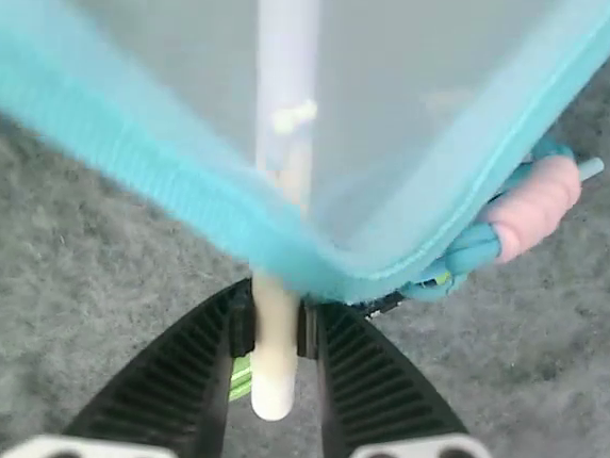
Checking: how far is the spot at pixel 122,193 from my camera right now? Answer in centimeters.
The camera is 17.2 centimeters from the spot at pixel 122,193.
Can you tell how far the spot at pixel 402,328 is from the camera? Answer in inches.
Roughly 7.8 inches from the viewpoint.
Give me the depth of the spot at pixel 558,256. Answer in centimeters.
Approximately 18.3 centimeters.
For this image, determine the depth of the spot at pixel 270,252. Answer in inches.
Looks like 3.8 inches.
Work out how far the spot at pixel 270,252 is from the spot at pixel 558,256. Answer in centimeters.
About 13.4 centimeters apart.
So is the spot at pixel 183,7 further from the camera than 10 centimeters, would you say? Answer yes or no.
yes
